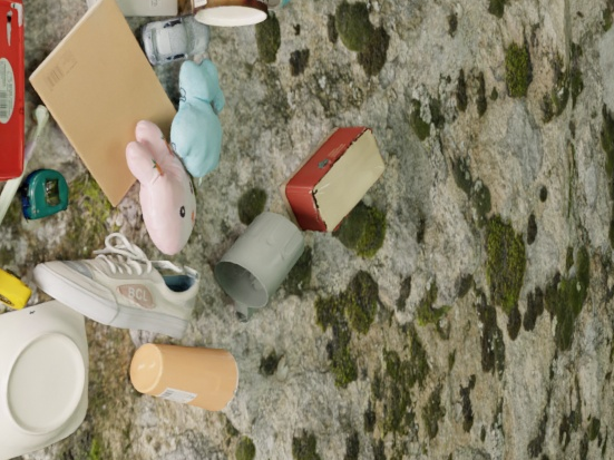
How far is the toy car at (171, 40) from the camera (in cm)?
127.0
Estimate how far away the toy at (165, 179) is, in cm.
122.1
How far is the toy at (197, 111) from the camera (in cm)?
127.3
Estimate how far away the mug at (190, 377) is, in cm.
126.2
